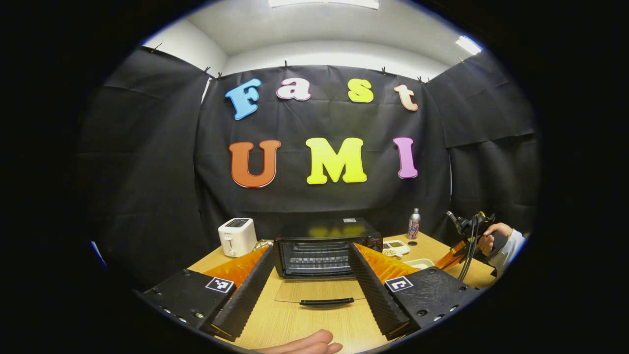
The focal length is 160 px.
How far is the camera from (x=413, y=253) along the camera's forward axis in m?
0.523

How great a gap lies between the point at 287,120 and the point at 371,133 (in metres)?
0.531

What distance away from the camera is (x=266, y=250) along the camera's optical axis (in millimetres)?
131

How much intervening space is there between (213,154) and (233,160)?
0.162 metres

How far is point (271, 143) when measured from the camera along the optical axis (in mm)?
865

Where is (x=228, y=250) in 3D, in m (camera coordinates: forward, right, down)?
(0.517, -0.343, 0.328)

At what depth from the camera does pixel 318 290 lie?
1.204 feet

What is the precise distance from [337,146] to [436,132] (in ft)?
2.789

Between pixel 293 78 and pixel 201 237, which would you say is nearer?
pixel 201 237

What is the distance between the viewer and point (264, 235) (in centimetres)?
83.7

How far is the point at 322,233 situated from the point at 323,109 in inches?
32.17

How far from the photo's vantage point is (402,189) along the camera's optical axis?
2.931ft

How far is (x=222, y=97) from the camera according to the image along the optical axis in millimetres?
848

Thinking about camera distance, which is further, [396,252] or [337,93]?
[337,93]

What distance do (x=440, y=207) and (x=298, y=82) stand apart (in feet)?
4.834

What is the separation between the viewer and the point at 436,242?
1.879 ft

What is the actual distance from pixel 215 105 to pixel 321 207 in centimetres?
106.1

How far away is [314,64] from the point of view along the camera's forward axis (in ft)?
3.013

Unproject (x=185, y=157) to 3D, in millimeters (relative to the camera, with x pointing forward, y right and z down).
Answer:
(694, -751, -148)

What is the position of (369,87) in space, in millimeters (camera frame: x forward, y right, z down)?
(913, 423, -774)

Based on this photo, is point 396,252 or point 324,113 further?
point 324,113

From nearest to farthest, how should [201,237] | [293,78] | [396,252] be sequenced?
[396,252]
[201,237]
[293,78]

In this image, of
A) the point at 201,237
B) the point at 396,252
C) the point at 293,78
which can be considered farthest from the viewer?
the point at 293,78
